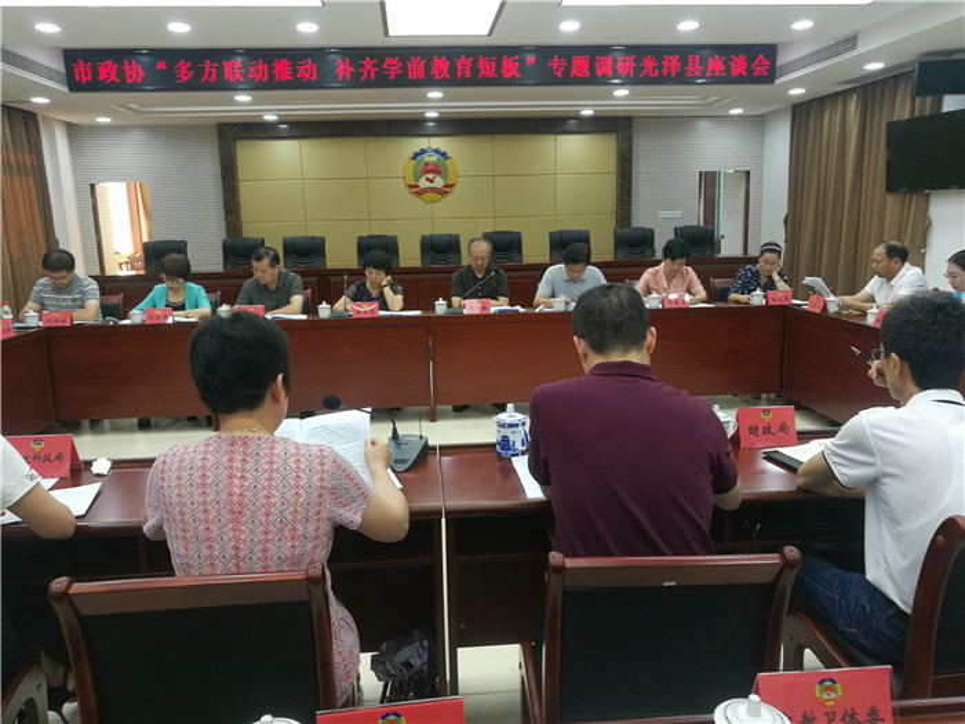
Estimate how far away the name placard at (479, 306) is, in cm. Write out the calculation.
Edges: (463, 307), (491, 306)
Physical span across the line of sight ≈ 19.8 cm
Apparent span = √((491 - 463)² + (307 - 306)²) = 28 px
Focal length ≈ 750 px
Depth = focal length × physical span / apparent span = 750 × 19.8 / 28 = 530.4 cm
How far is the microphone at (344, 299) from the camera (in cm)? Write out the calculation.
Edges: (346, 276), (332, 312)
Physical span across the line of sight ≈ 26.2 cm
Apparent span = √((346 - 332)² + (312 - 276)²) = 39 px
Depth = focal length × physical span / apparent span = 750 × 26.2 / 39 = 503.8 cm
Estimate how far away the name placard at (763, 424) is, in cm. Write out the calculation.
Edges: (737, 427), (795, 427)
Physical span across the line of sight ≈ 16.6 cm
Apparent span = 795 - 737 = 58 px
Depth = focal length × physical span / apparent span = 750 × 16.6 / 58 = 214.7 cm
